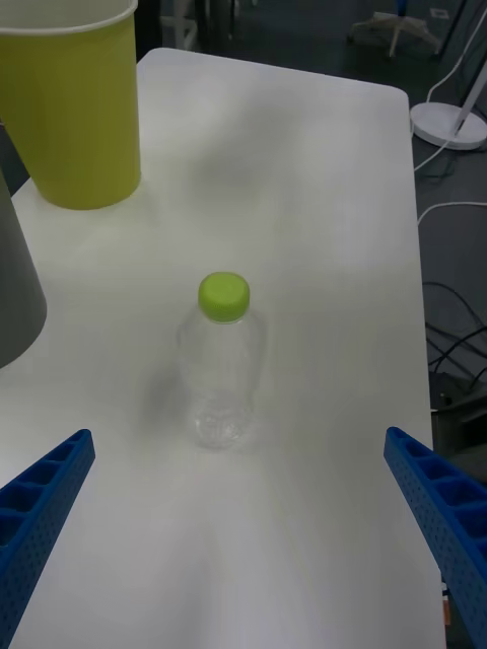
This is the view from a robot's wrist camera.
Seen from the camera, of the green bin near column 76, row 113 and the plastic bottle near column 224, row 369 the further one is the green bin.
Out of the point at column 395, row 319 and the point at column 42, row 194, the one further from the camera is the point at column 42, row 194.
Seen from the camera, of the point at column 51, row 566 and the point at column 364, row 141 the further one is the point at column 364, row 141.
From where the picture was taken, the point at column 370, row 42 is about 3103mm away.
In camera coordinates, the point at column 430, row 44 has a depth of 3062mm.
